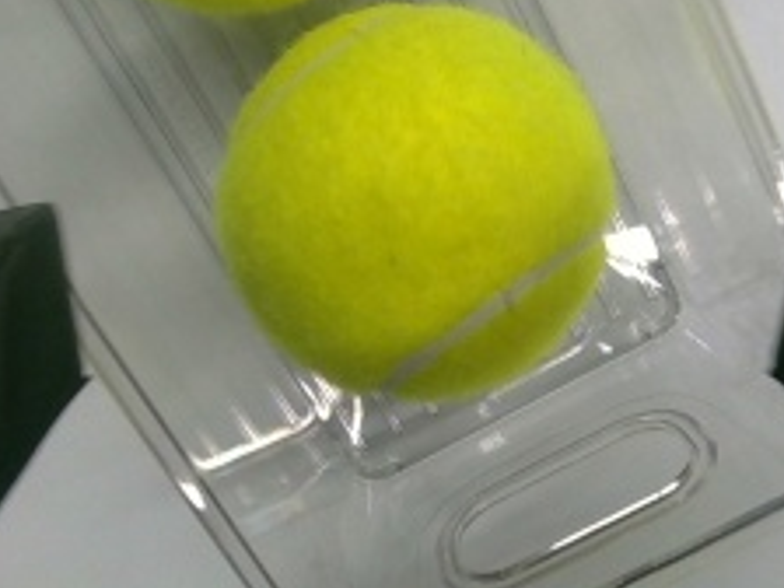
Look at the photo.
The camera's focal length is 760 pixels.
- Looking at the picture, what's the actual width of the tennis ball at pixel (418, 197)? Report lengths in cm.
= 6.4
